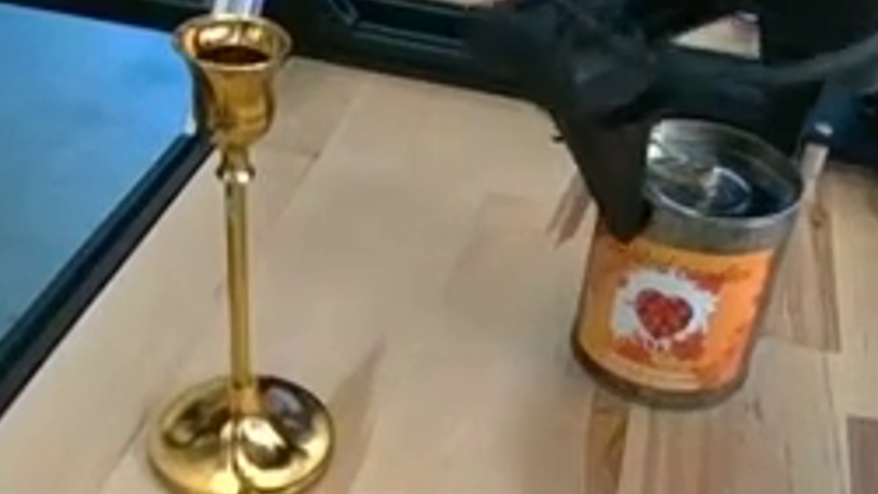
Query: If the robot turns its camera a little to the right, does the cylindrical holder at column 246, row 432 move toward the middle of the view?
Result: No.
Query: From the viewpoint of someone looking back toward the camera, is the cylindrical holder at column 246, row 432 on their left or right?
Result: Right.
